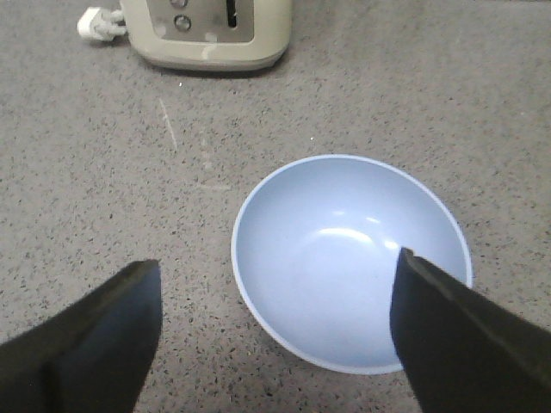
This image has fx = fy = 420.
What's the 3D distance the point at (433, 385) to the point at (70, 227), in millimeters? 281 mm
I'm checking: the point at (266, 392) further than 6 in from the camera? yes
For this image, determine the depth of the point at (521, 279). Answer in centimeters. 29.3 cm
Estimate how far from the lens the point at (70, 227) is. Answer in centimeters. 30.5 cm
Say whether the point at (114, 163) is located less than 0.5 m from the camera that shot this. yes
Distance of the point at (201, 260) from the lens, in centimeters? 29.4 cm
